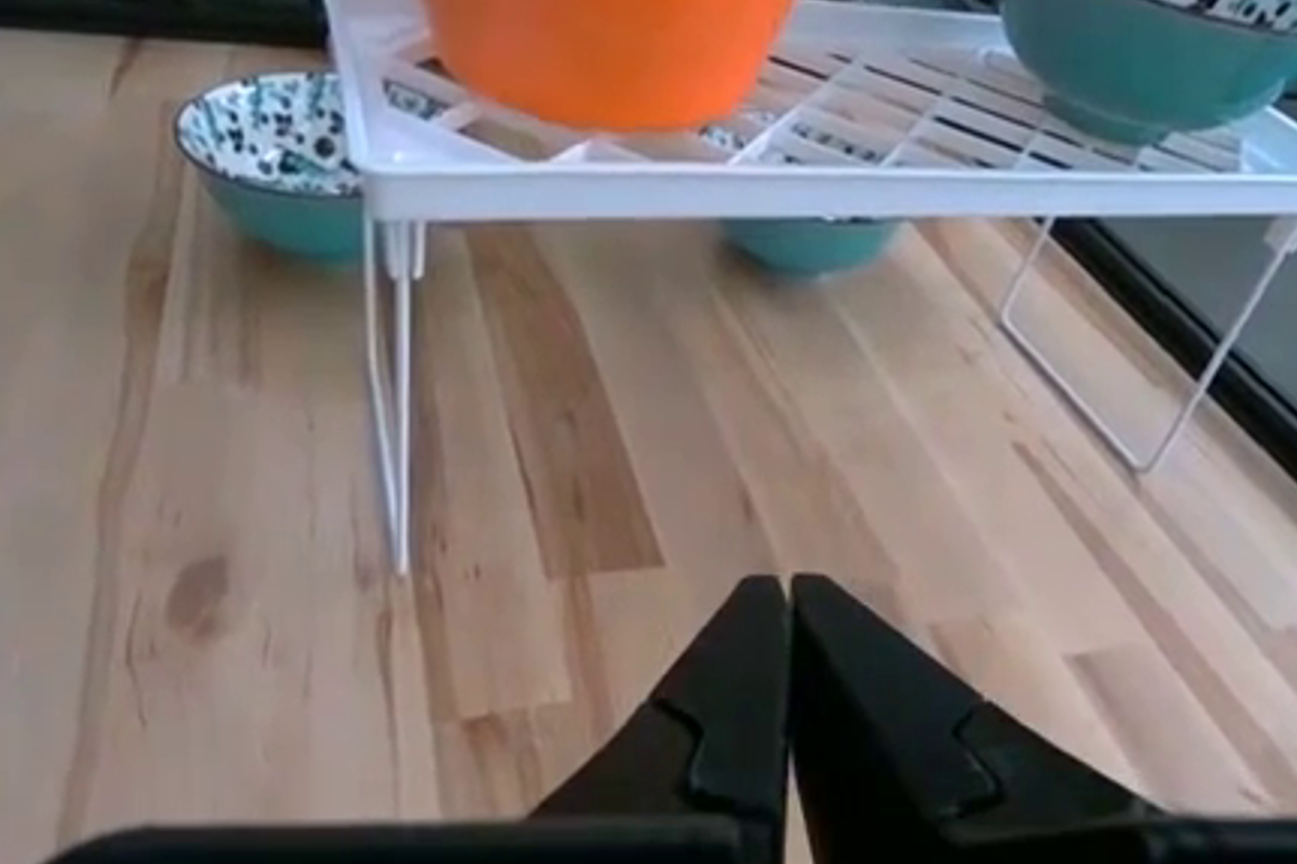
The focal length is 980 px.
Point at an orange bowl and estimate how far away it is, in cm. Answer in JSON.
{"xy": [594, 49], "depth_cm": 24.8}
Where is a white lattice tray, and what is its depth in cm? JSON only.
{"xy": [895, 124], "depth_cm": 32.3}
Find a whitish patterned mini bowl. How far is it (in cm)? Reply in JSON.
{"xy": [1169, 28], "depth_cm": 28.8}
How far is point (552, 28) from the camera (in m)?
0.25
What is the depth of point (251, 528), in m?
0.33
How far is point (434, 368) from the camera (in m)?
0.41
